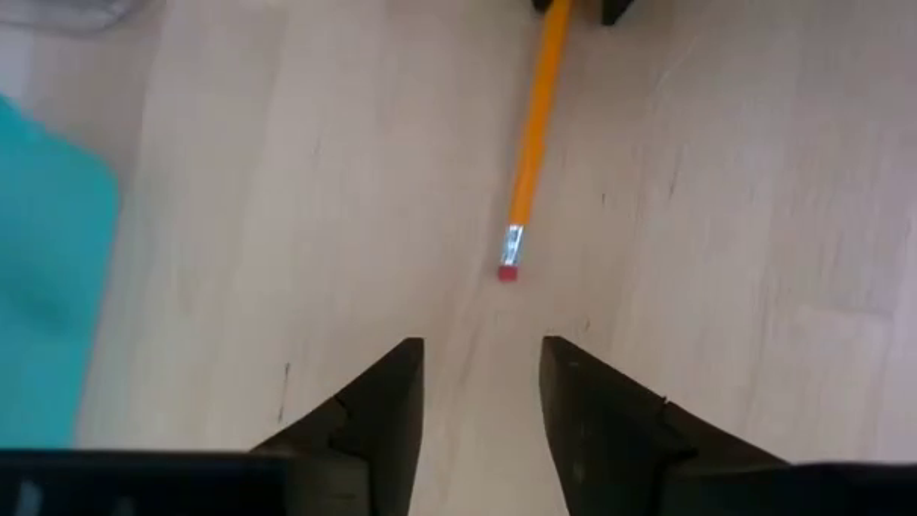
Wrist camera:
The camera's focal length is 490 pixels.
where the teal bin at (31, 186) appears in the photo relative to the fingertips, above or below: above
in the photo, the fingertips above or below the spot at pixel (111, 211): below
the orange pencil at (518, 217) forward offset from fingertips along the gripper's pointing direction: 74 mm
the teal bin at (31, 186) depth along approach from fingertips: 44 mm
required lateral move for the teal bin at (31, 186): left
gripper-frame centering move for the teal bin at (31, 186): left: 128 mm, then up: 32 mm
